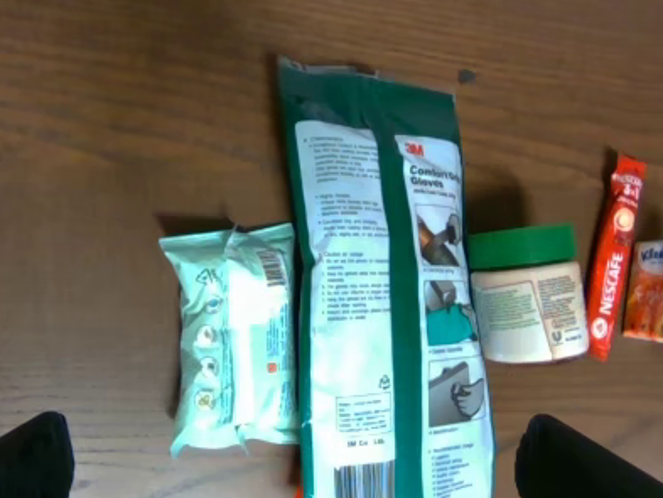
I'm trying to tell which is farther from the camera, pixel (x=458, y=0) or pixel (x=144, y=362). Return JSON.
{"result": "pixel (x=458, y=0)"}
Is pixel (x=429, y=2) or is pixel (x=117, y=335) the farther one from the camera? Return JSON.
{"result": "pixel (x=429, y=2)"}
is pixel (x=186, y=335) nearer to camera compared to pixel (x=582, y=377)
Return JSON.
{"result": true}
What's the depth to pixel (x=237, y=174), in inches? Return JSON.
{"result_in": 13.3}
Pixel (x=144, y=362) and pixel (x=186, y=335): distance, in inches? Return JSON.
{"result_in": 1.4}
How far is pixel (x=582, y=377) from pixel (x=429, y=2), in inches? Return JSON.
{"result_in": 11.7}
